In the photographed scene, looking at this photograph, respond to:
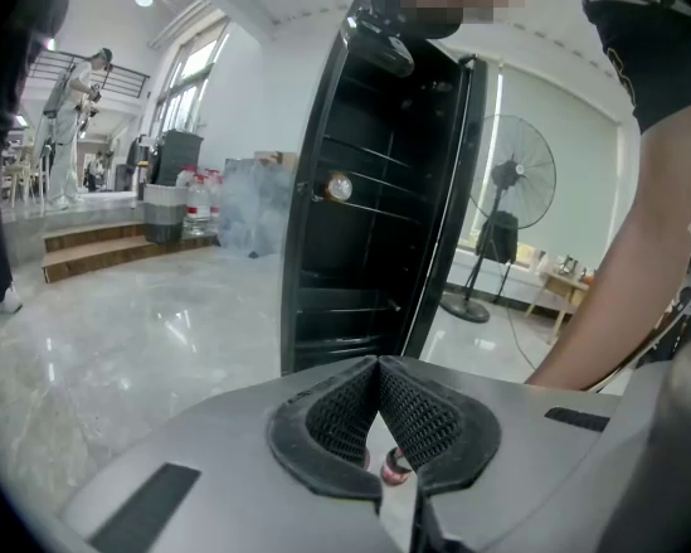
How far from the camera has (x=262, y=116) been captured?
5.643ft

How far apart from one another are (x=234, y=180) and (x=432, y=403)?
2.552m

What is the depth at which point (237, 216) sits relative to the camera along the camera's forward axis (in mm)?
2068

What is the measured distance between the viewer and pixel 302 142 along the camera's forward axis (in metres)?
0.293

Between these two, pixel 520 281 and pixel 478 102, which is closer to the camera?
pixel 478 102

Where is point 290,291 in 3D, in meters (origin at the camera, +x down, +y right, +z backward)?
(0.033, -0.121, -0.414)

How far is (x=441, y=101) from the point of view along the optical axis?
0.376 m

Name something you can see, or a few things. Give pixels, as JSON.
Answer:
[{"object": "bottle", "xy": [394, 460]}, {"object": "standing fan", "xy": [515, 180]}]

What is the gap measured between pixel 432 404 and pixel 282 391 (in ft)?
0.210

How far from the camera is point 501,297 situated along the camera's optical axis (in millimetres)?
1368

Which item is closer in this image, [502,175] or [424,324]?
[424,324]

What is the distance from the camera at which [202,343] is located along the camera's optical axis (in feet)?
1.952

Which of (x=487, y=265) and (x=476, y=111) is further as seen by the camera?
(x=487, y=265)

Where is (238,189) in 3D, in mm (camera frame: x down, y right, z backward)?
(-974, -1254, -1950)

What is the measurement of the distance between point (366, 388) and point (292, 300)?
35.3 cm

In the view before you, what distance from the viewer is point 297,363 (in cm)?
53.9

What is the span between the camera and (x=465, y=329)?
962 mm

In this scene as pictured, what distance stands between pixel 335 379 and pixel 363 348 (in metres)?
0.580
